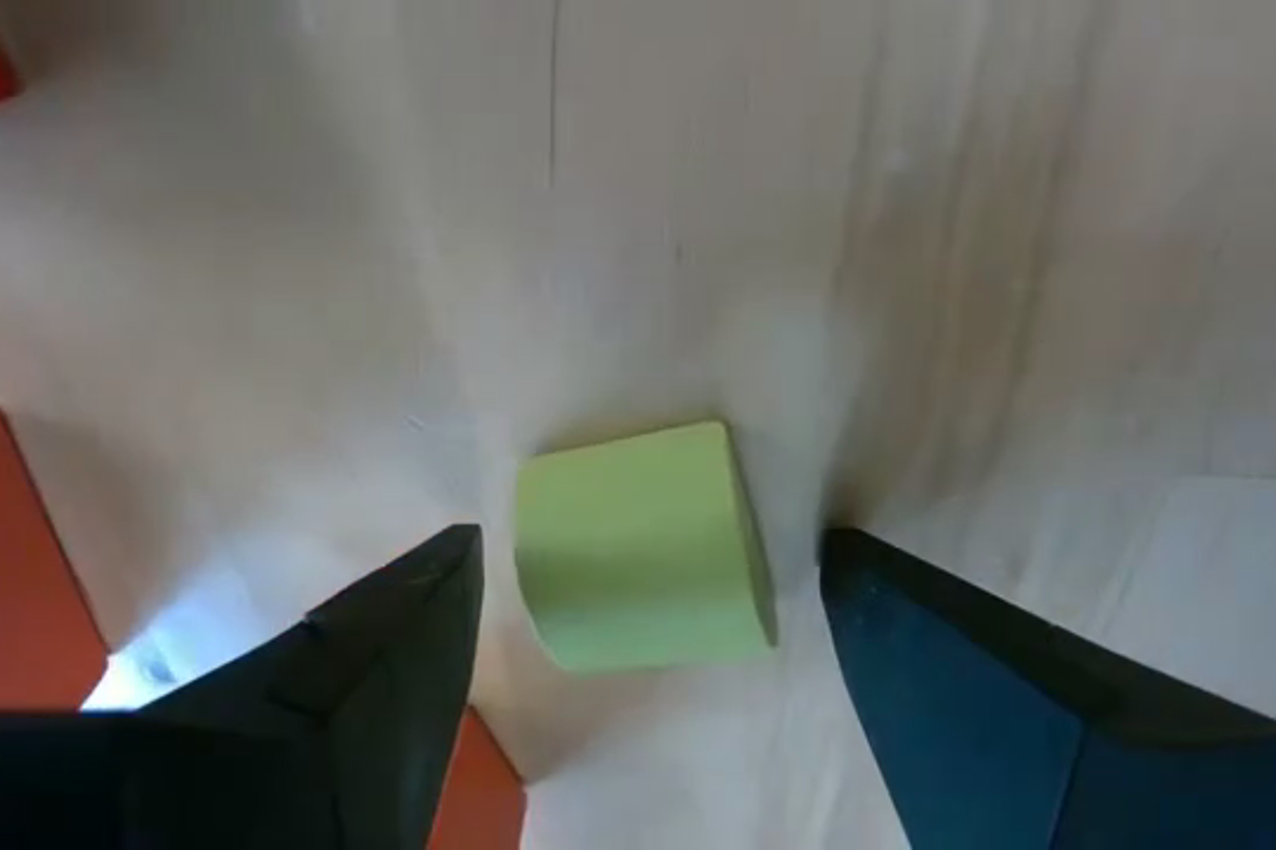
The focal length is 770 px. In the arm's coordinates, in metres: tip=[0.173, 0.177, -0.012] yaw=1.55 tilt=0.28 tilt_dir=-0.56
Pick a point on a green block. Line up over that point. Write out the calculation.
Green block: at (639, 544)
Going straight down, the gripper lands at: (668, 565)
Offset right in the picture ≈ -0.003 m
Offset up in the picture ≈ 0.015 m
Picture right, in the arm's axes = (cos(yaw), sin(yaw)) = (cos(1.55), sin(1.55)) = (0.021, 1.000)
Picture up, in the arm's axes = (-sin(yaw), cos(yaw)) = (-1.000, 0.021)
Move = offset right * picture right + offset up * picture up = -0.003 * (0.021, 1.000) + 0.015 * (-1.000, 0.021) = (-0.015, -0.003) m
Goal = tip + move = (0.173, 0.177) + (-0.015, -0.003) = (0.158, 0.174) m
Length of the move = sqrt((-0.015)^2 + (-0.003)^2) = 0.015 m
Lined up before moving (within 0.02 m)? 0.015 < 0.02, so yes
